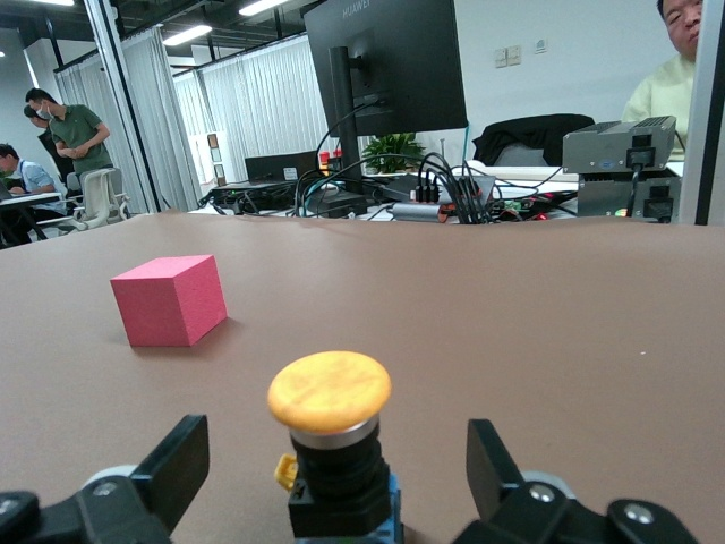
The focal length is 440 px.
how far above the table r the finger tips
0.036 m
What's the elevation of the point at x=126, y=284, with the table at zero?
0.055 m
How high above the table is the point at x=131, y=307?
0.036 m
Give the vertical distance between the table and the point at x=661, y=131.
0.102 m
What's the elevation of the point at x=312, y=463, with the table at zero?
0.056 m
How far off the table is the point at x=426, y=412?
0.000 m
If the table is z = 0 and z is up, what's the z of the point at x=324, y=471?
0.052 m
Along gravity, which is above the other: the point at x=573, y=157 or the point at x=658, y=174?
The point at x=573, y=157
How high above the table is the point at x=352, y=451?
0.059 m
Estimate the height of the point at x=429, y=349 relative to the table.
0.000 m
